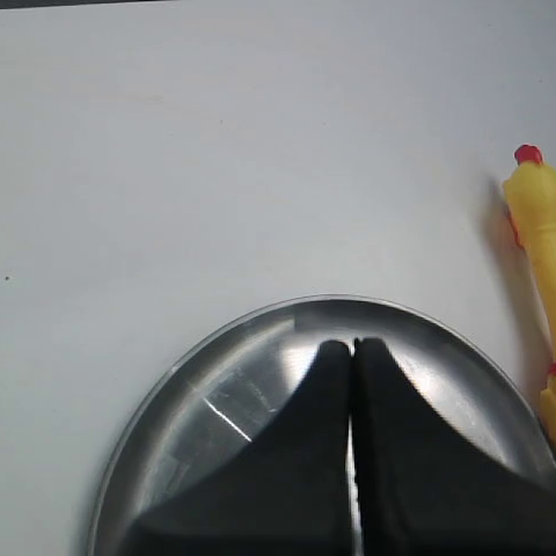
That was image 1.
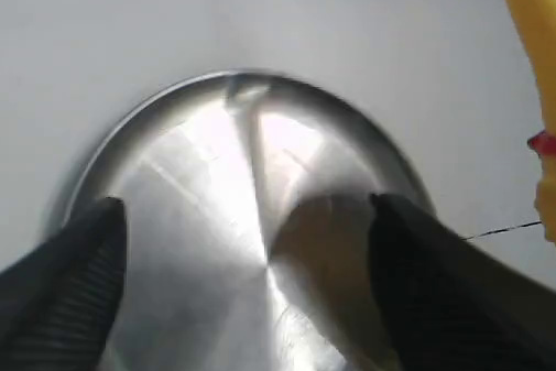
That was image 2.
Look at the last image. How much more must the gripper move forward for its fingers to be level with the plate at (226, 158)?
8.5 in from the fingertips.
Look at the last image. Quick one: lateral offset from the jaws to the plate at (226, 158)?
My estimate is 0.5 in to the left.
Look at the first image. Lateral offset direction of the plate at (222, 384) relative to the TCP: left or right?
Going by the photo, left.
